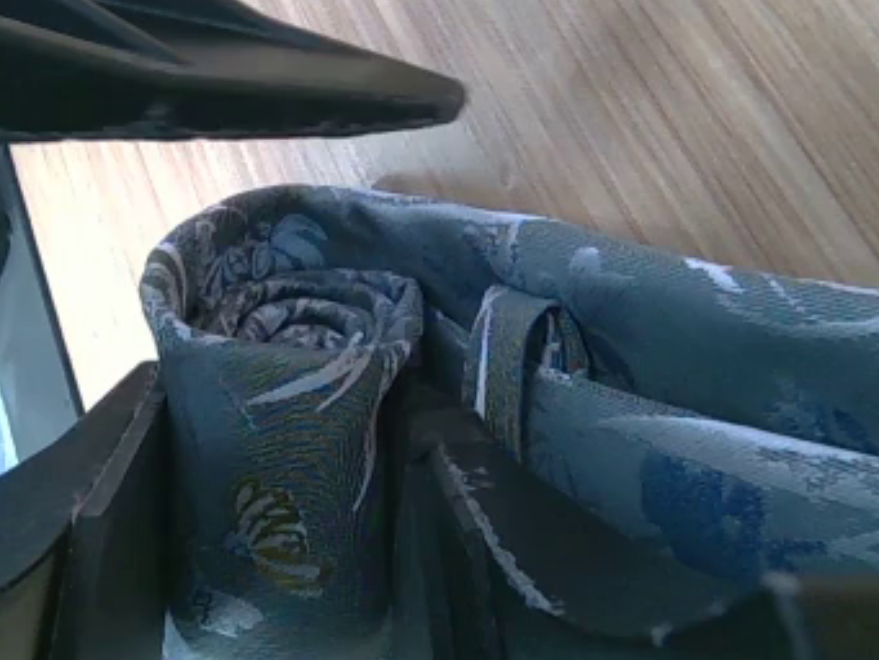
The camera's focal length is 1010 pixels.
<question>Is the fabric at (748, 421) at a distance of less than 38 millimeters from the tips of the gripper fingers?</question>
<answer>No.</answer>
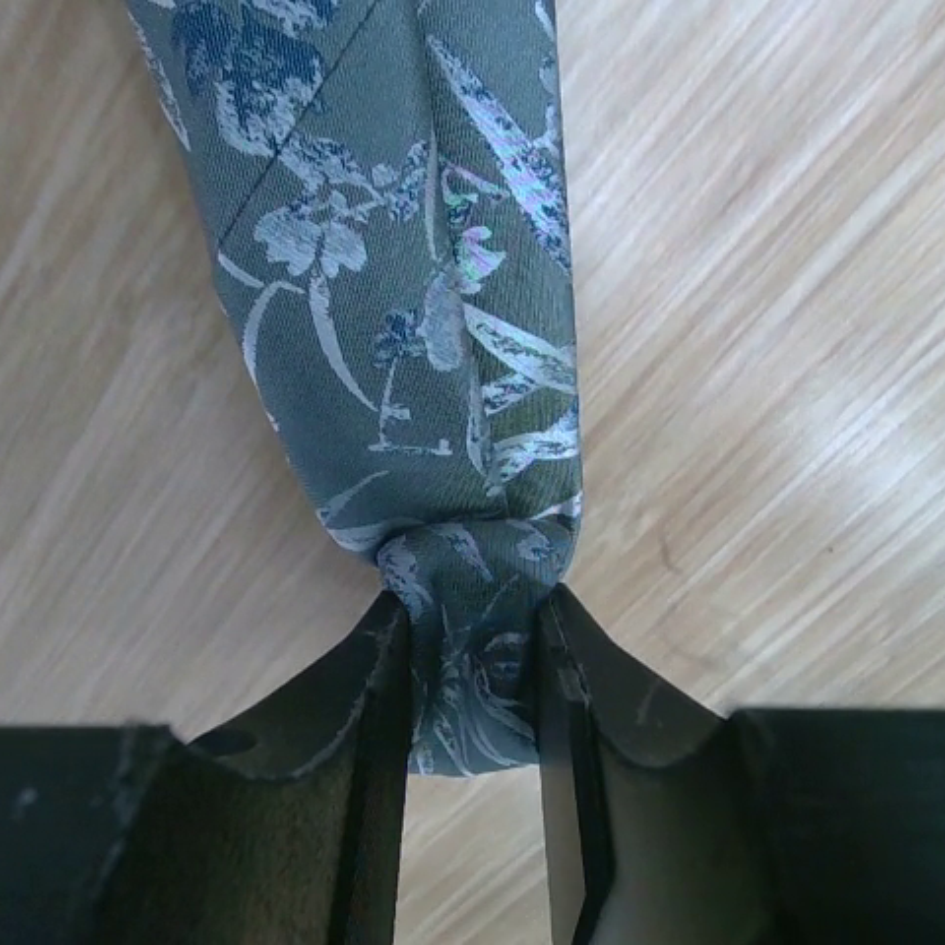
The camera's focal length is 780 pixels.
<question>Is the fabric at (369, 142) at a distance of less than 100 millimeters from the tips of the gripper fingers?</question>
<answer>Yes.</answer>
